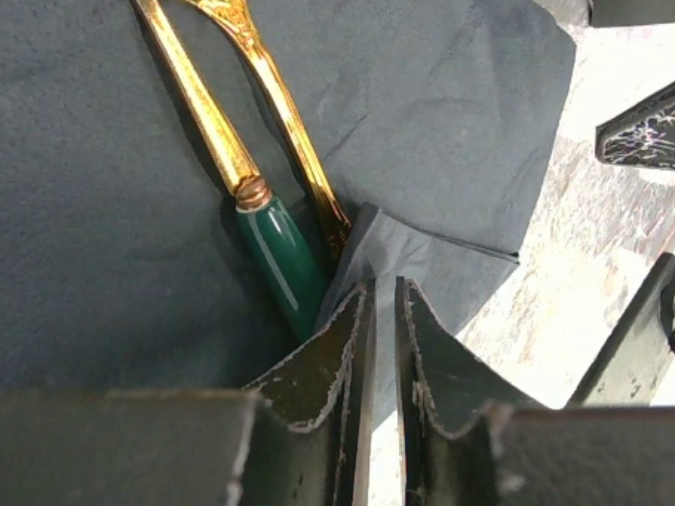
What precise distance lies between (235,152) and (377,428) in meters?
0.111

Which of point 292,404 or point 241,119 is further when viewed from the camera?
point 241,119

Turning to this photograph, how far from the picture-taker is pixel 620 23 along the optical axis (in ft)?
0.688

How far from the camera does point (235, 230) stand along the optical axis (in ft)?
0.424

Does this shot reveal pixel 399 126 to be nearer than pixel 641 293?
Yes

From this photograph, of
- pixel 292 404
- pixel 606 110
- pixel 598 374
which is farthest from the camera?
pixel 598 374

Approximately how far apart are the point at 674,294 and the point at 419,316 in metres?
0.332

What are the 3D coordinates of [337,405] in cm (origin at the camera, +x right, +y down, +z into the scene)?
(0.0, 2.1, 8.3)

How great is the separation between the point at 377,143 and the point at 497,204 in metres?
0.066

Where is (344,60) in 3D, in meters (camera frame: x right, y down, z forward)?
(0.002, -0.046, 0.137)

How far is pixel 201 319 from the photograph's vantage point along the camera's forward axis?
0.130 m

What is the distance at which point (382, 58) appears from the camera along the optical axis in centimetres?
14.5

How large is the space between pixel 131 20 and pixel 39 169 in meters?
0.030

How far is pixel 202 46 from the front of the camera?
0.111 m

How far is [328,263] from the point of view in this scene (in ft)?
0.485

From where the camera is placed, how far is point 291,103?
126 millimetres

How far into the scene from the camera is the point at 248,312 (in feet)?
0.454

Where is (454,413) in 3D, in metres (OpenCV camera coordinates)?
(0.014, 0.020, 0.072)

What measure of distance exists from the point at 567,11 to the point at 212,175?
152 mm

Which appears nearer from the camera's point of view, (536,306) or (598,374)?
(536,306)

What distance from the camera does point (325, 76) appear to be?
0.134 m

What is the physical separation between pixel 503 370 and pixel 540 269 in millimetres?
46

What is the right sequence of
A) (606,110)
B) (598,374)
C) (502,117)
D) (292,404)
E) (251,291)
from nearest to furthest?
1. (292,404)
2. (251,291)
3. (502,117)
4. (606,110)
5. (598,374)
